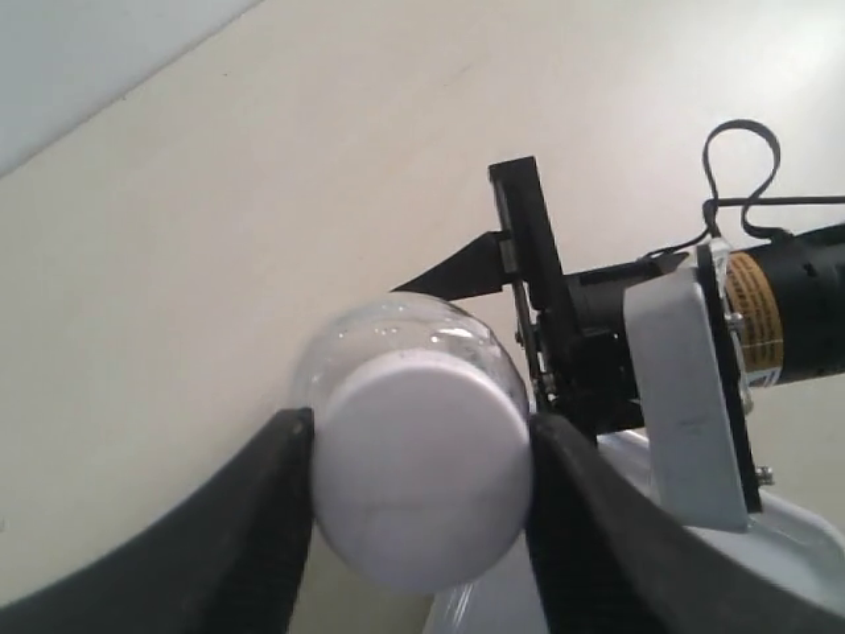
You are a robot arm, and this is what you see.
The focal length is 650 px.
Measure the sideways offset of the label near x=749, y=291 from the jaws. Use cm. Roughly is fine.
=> right by 12
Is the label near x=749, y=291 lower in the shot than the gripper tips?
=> no
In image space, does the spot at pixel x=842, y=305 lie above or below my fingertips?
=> above
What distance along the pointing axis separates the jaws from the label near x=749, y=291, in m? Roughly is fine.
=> 0.12
